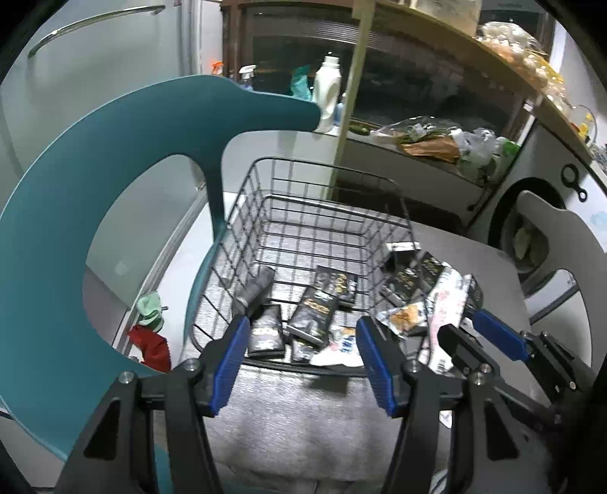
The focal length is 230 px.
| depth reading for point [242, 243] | 36.3cm |
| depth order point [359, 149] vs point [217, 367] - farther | point [359, 149] |
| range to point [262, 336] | 25.9cm |
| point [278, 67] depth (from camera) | 74.9cm |
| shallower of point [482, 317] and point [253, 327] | point [482, 317] |
